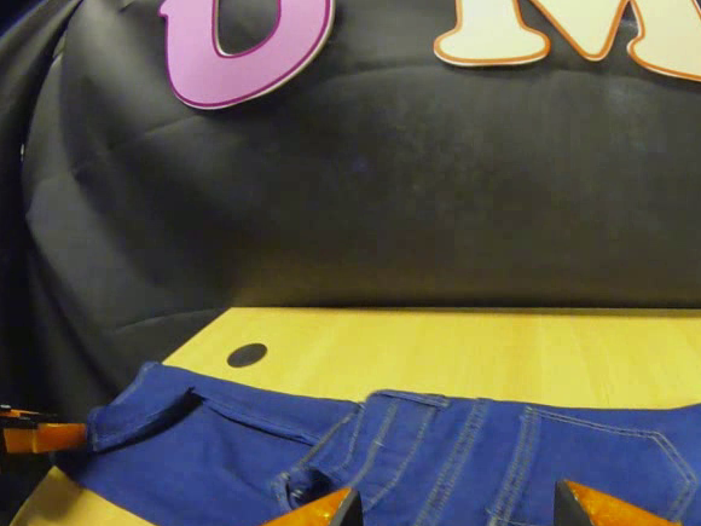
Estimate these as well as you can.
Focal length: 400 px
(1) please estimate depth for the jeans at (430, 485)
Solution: Around 0.188 metres
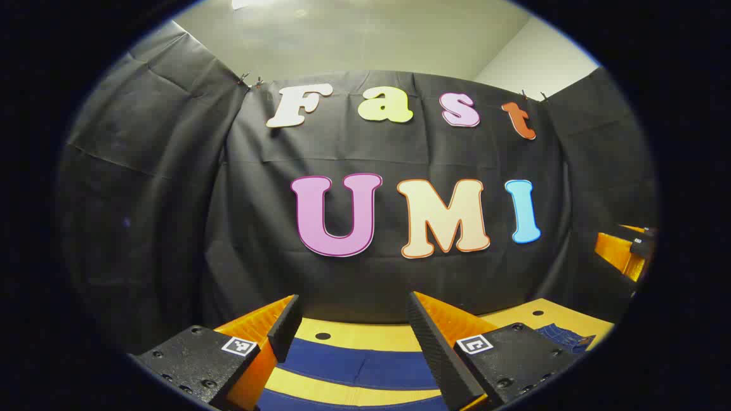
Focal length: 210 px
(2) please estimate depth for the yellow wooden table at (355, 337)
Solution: Around 0.307 metres
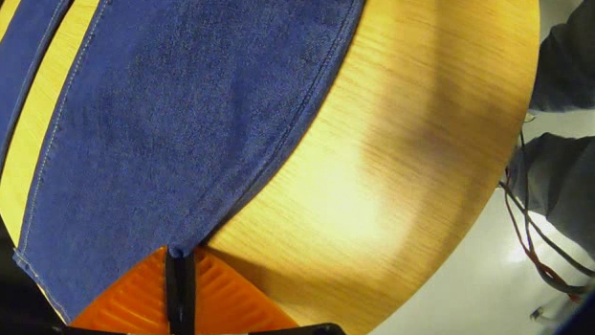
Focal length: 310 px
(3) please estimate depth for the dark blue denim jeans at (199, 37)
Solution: Around 0.145 metres
